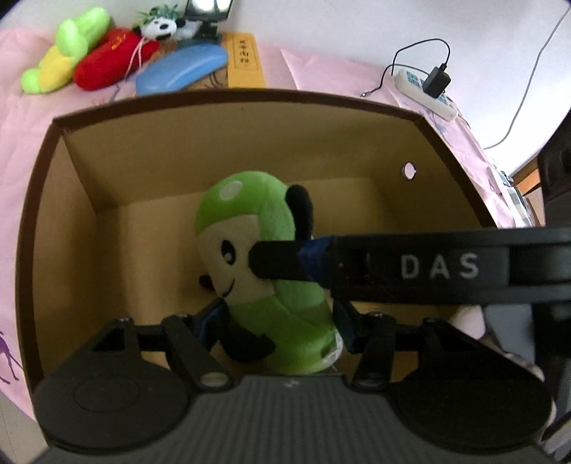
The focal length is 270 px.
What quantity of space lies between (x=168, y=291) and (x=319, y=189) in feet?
0.57

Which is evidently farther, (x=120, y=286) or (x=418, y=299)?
(x=120, y=286)

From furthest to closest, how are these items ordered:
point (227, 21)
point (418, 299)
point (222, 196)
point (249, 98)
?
point (227, 21)
point (249, 98)
point (222, 196)
point (418, 299)

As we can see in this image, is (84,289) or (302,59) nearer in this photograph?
(84,289)

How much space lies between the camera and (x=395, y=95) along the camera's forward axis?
0.47 m

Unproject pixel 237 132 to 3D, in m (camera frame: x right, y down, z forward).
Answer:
(-0.044, -0.080, 0.187)

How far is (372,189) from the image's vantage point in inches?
11.68

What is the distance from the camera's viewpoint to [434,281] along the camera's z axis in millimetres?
72

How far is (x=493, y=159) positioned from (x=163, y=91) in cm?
124.2

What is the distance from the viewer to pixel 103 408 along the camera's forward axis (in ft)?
0.13

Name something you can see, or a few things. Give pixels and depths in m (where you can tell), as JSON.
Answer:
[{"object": "open brown cardboard box", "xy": [214, 150], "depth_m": 0.194}, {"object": "power strip", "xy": [416, 94], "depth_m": 0.483}, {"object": "green plush toy", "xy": [250, 214], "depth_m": 0.130}, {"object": "red plush", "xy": [107, 61], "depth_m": 0.234}, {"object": "green-yellow plush", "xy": [61, 50]}, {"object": "yellow box", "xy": [244, 59], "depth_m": 0.346}]

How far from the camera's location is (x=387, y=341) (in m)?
0.08

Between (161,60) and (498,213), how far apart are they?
1.957 ft

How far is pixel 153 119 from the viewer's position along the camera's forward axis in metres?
0.15

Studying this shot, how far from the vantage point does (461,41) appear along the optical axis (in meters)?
0.43

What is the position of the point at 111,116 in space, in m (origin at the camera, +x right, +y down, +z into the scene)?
(-0.118, -0.078, 0.128)

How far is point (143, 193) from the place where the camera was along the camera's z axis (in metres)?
0.20

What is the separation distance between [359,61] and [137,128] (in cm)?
53.6
